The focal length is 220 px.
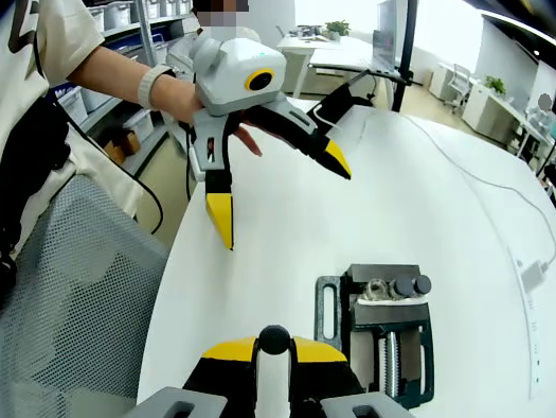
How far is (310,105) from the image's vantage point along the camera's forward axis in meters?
0.56

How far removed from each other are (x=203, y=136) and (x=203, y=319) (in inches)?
7.31

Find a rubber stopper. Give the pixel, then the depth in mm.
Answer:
(274, 340), 111 mm

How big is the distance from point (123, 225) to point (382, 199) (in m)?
0.36

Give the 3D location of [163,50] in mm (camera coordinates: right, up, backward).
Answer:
(-996, 1470, -1464)

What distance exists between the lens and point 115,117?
142.0 centimetres

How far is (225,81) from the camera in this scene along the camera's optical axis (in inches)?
6.23

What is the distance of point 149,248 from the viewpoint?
25.1cm

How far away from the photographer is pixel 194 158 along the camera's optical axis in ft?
0.62

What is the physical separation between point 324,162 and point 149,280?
26.3 cm

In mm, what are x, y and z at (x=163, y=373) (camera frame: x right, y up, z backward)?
(-119, -169, -164)

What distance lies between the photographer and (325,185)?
34.0cm

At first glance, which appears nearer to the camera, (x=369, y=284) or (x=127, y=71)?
(x=369, y=284)

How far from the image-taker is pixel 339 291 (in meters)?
0.22

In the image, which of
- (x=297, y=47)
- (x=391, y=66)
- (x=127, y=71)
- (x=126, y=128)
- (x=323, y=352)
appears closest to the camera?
(x=323, y=352)

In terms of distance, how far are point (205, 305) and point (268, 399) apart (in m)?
0.12

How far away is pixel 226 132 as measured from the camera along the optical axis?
8.06 inches

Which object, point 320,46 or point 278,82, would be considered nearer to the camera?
point 278,82
